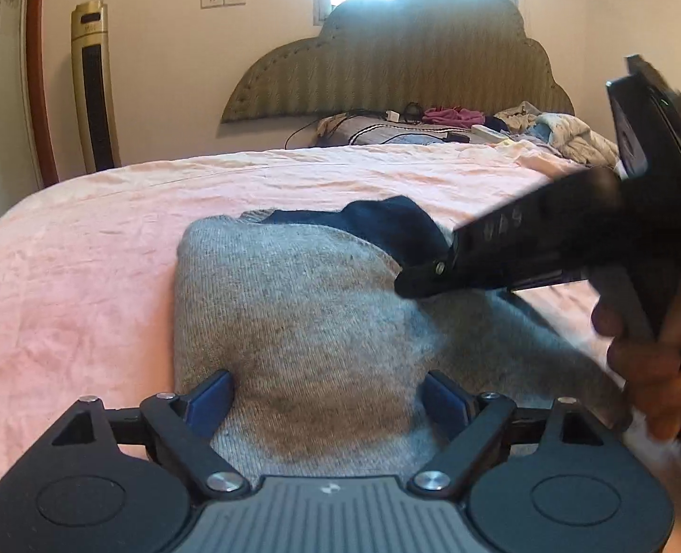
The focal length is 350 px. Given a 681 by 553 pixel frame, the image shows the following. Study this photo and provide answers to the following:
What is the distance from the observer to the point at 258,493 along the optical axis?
0.056 m

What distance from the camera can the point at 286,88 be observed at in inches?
47.20

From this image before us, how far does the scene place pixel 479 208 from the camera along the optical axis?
1.291 feet

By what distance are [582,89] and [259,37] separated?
1990 millimetres

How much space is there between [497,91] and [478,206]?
1524mm

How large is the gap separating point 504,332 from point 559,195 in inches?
2.76

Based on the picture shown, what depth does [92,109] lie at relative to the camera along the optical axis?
0.819 meters

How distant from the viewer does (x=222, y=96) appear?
1142 millimetres

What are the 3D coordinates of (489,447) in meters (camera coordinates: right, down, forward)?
(0.035, 0.039, 0.070)

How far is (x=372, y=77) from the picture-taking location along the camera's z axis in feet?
4.199

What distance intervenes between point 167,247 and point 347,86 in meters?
1.237

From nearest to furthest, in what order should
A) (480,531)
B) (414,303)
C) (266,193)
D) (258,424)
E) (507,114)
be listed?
1. (480,531)
2. (258,424)
3. (414,303)
4. (266,193)
5. (507,114)

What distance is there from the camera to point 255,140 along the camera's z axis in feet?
4.180

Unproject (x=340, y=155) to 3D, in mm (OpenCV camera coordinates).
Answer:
(1, -207, 583)

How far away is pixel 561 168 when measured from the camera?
54.7 cm

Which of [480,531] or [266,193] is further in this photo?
[266,193]

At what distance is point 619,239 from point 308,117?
4.464ft

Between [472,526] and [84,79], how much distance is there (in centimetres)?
126.5

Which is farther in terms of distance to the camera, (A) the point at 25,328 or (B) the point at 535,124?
(B) the point at 535,124

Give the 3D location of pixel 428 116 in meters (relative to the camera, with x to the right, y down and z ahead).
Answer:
(0.376, -0.684, 1.372)

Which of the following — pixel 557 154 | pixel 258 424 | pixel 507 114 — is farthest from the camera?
pixel 507 114

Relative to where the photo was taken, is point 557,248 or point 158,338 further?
point 158,338

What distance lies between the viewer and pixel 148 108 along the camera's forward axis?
1.055m
